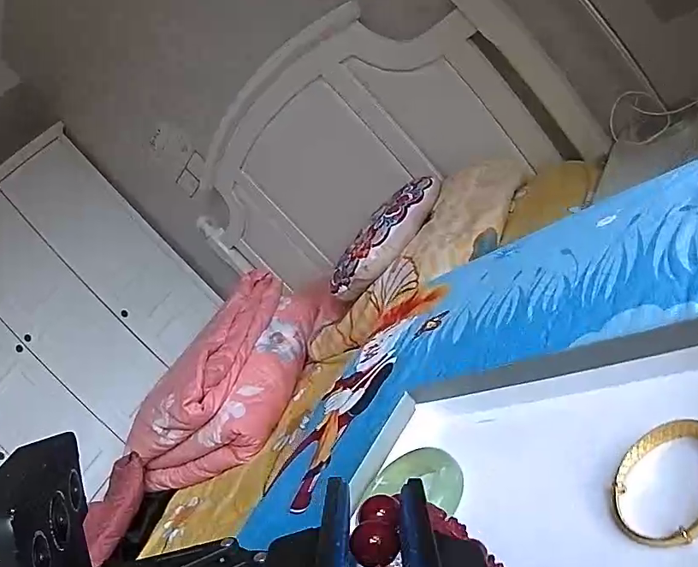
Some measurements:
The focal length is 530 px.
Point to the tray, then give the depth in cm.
[541, 451], 26.7 centimetres
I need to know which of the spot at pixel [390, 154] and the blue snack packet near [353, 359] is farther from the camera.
no blue snack packet in view
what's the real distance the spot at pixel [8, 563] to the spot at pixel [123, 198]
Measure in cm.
about 256.2 centimetres
